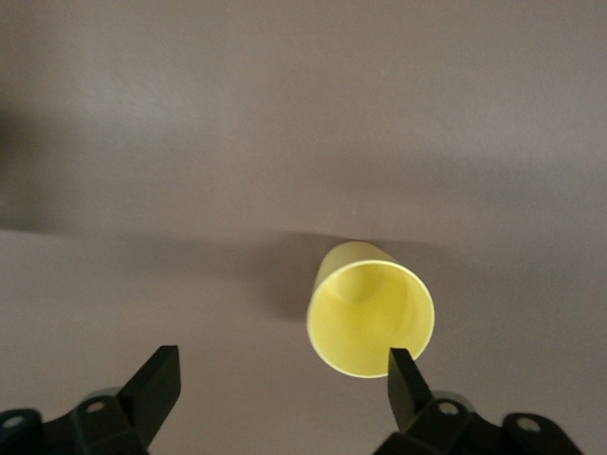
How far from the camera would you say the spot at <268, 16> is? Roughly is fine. 25 cm
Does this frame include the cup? yes
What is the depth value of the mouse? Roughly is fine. no mouse in this image
